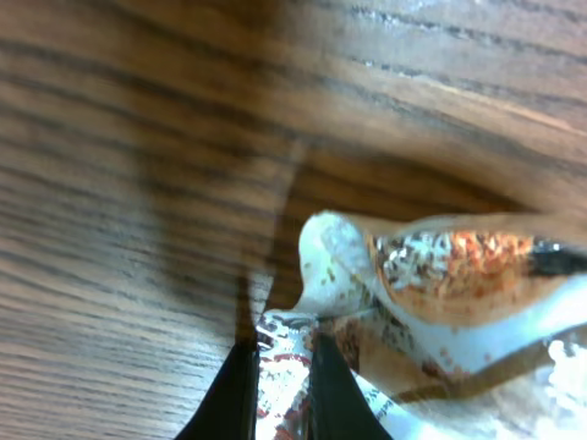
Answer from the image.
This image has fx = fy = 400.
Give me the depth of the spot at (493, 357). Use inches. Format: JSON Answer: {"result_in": 3.4}
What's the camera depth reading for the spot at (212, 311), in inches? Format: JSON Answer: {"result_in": 3.5}
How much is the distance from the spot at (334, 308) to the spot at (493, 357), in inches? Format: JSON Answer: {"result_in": 1.4}
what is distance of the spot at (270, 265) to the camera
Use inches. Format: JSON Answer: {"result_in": 3.4}
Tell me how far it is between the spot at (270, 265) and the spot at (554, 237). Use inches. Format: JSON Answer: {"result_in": 2.3}
